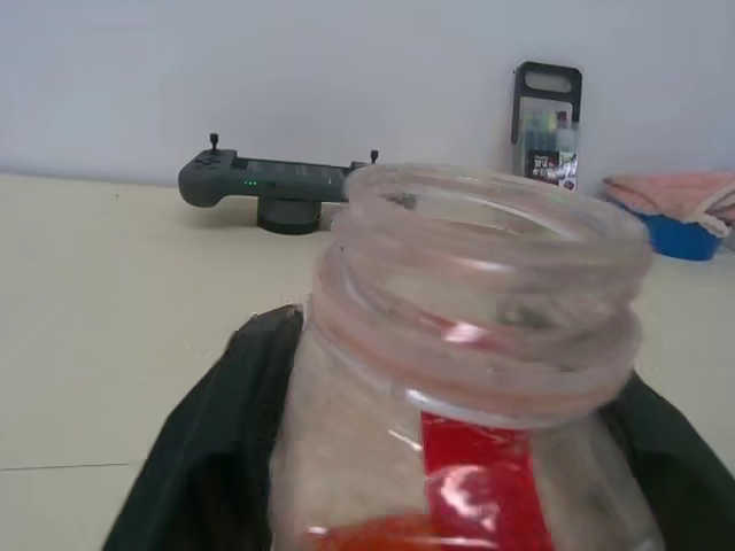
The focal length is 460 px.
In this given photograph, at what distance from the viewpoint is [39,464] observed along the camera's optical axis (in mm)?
184

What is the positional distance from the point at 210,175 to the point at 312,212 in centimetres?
9.8

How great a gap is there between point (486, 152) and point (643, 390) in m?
0.532

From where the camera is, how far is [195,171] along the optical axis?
39.0cm

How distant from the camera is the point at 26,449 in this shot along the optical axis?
0.619 feet

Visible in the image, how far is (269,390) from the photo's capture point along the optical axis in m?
0.067

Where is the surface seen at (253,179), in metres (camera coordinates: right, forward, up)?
(-0.103, 0.405, 0.088)

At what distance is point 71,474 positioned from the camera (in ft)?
0.597

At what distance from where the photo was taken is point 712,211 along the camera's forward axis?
50.0cm

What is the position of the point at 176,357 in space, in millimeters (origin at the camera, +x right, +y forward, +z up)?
(-107, 253, -45)

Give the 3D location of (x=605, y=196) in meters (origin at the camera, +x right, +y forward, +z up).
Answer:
(0.320, 0.606, 0.110)

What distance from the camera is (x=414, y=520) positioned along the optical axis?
2.21 inches

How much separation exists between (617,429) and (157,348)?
24.8 centimetres

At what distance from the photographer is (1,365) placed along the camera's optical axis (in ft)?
0.749

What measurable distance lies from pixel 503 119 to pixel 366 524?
564 mm

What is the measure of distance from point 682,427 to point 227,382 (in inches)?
2.63

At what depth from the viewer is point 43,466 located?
0.600 ft
